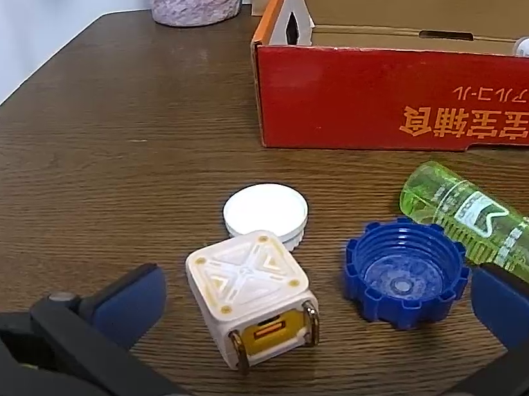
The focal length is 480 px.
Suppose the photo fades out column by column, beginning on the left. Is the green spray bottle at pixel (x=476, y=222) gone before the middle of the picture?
no

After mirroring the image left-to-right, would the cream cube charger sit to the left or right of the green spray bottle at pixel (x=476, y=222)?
right

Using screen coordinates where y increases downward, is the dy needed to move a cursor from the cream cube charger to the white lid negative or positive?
negative

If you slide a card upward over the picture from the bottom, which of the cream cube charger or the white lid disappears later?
the white lid

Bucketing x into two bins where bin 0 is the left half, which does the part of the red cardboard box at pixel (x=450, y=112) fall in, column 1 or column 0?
column 1

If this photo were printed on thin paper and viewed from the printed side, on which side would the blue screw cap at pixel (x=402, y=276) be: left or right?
right

